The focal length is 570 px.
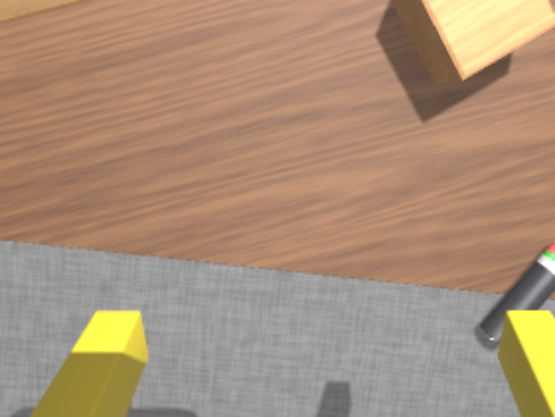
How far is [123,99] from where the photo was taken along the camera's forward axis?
0.239m

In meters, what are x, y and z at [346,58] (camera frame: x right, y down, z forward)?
(0.029, -0.063, 0.235)

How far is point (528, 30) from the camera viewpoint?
0.637 feet

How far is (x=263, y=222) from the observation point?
0.811ft

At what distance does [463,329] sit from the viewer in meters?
0.254

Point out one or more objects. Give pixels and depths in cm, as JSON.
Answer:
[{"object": "block", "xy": [475, 6], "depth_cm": 19.3}, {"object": "battery", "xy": [532, 287], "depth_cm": 23.7}]

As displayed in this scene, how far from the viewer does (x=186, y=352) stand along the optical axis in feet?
0.842

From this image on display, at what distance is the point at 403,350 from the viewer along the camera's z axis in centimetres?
25.6

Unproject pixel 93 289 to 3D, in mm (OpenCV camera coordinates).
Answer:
(-79, 35, 252)

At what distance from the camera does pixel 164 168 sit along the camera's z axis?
0.244 meters

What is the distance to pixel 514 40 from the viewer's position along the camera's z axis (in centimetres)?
19.5
